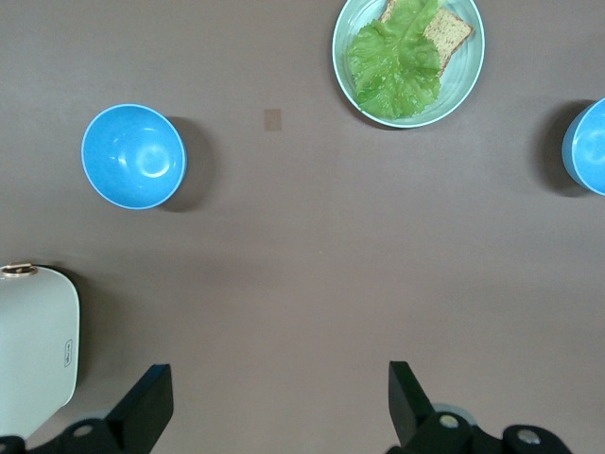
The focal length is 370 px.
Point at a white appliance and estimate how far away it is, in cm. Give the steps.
Location: (39, 298)
Edges: (39, 267), (39, 427)
Span in the image = 427 - 267 = 160 px
Real span ≈ 22.1 cm
Distance = focal length · real span / span in the image = 370 · 22.1 / 160 = 51.1 cm
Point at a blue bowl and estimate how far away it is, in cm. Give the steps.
Location: (133, 148)
Edges: (109, 108), (157, 204)
Span in the image = √((157 - 109)² + (204 - 108)²) = 107 px
Real span ≈ 13.6 cm
Distance = focal length · real span / span in the image = 370 · 13.6 / 107 = 47.0 cm
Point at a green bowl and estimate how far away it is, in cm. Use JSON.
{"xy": [460, 75], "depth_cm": 48.5}
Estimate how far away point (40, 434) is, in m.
0.61
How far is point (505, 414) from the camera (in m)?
0.59
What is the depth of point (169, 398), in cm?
14.6
